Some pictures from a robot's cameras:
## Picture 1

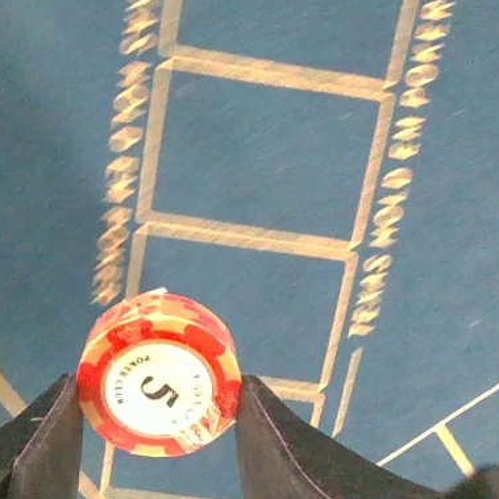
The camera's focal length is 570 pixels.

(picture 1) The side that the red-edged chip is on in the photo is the left.
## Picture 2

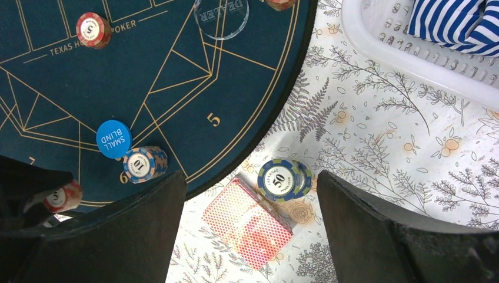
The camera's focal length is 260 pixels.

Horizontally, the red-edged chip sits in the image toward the left.
